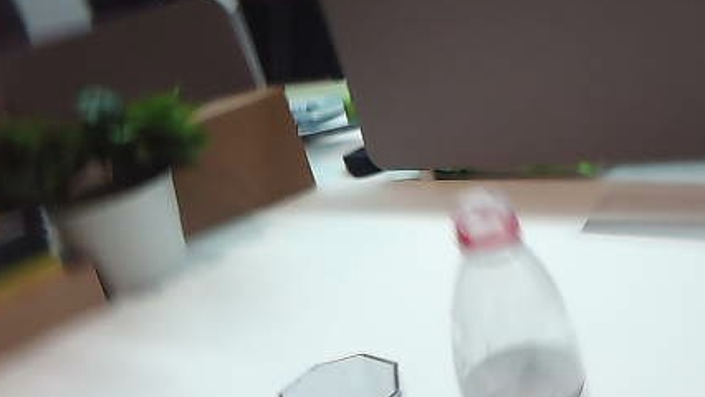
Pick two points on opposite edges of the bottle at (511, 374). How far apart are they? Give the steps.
True span: about 6.4 cm
Edge pixels: (458, 388), (580, 357)
Span in pixels = sqrt((580 - 458)^2 + (388 - 357)^2) = 126 px
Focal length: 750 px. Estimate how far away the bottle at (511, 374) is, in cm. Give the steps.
Distance from the camera = focal length * true span / span in pixels = 750 * 6.4 / 126 = 38.1 cm
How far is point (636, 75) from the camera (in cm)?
85.0
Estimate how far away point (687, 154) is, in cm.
86.3
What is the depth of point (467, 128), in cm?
103.0
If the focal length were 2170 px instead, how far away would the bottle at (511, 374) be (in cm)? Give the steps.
Distance from the camera = focal length * true span / span in pixels = 2170 * 6.4 / 126 = 110.2 cm
